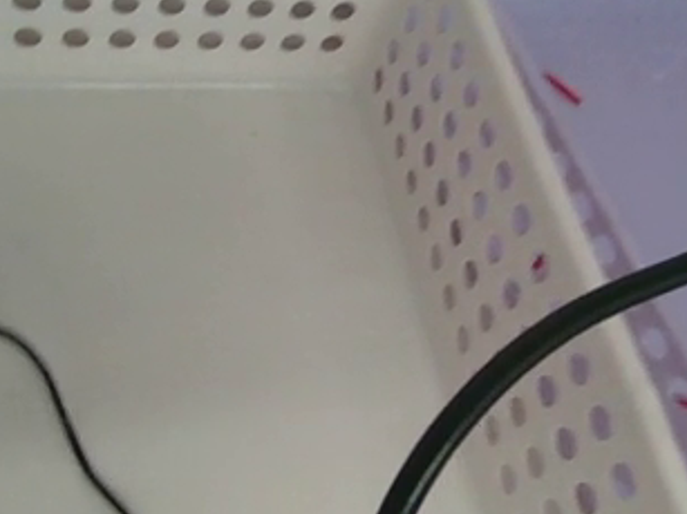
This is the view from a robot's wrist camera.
**Question:** Checking: how far is pixel <647, 503> from my camera right now?
**Answer:** The camera is 7.9 inches from pixel <647, 503>.

**Question:** which is deeper pixel <654, 427> or pixel <392, 403>
**Answer:** Farther: pixel <392, 403>

**Question:** From the camera, how far is pixel <79, 27>?
**Answer:** Roughly 11.1 inches.

**Question:** Which one is closer up, pixel <113, 39> or pixel <529, 396>?
**Answer:** Pixel <529, 396>.

